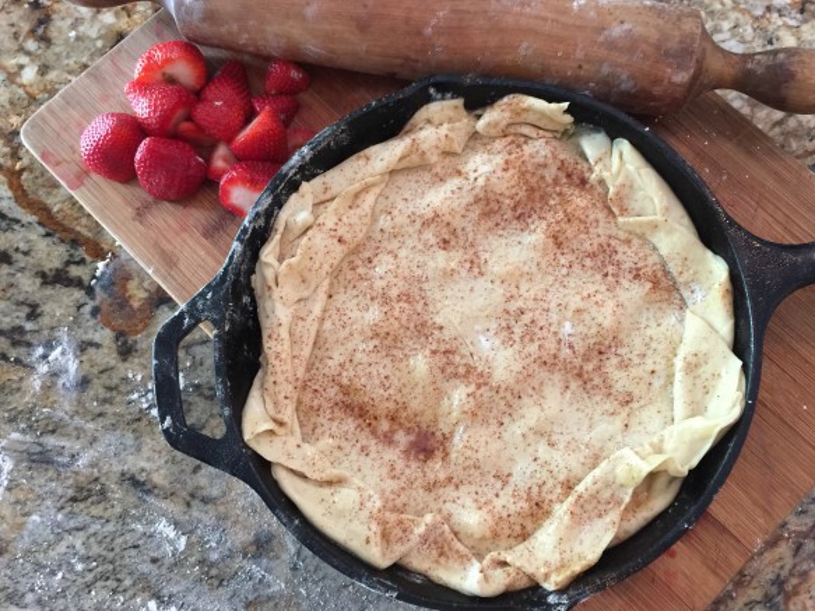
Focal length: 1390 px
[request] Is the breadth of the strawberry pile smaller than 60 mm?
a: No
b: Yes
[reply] a
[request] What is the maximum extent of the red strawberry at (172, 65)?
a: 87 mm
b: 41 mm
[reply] b
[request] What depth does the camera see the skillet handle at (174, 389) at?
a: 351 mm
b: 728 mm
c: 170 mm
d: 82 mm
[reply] b
